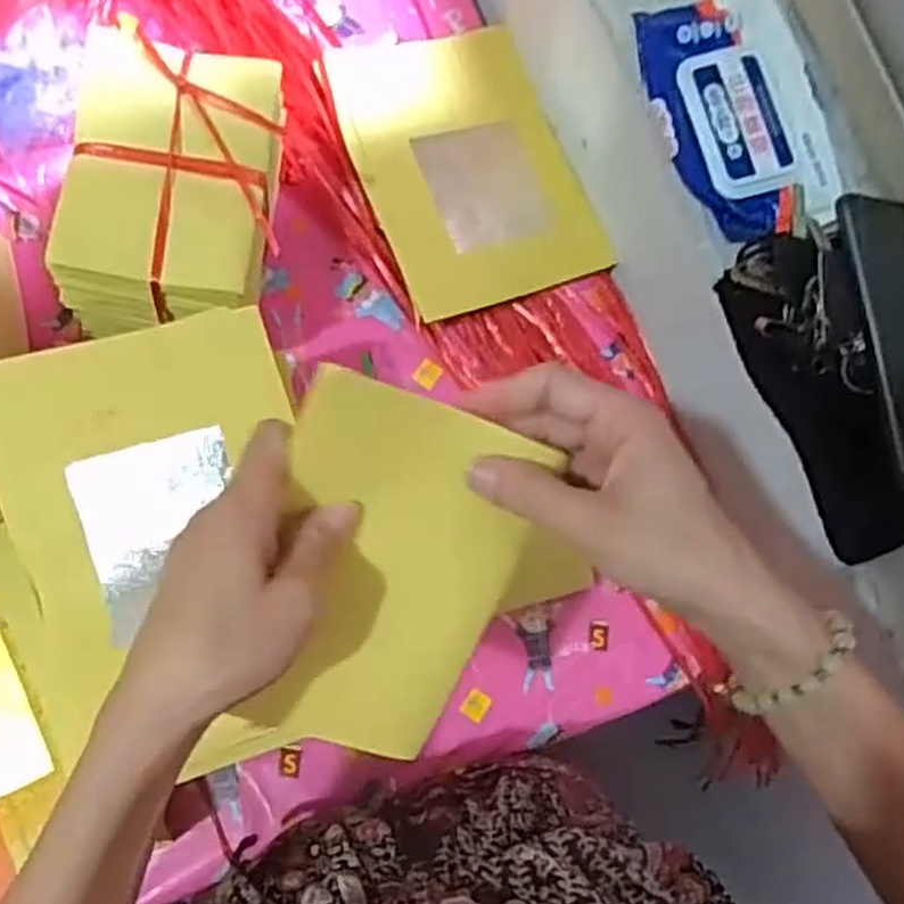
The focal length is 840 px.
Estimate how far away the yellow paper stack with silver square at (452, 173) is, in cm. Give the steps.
Endpoints: (413, 42), (521, 298)
Physical span ≈ 22.2 cm
Span in the image = sqrt((521 - 413)^2 + (298 - 42)^2) = 278 px
Depth = focal length * physical span / span in the image = 840 * 22.2 / 278 = 67.1 cm
